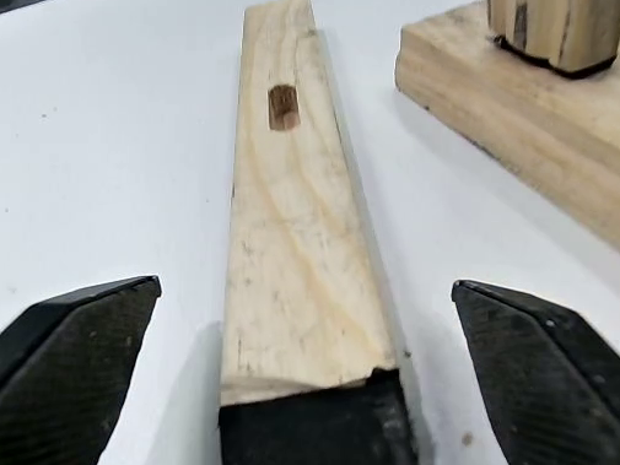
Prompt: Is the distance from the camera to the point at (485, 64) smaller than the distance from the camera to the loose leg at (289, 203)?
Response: No

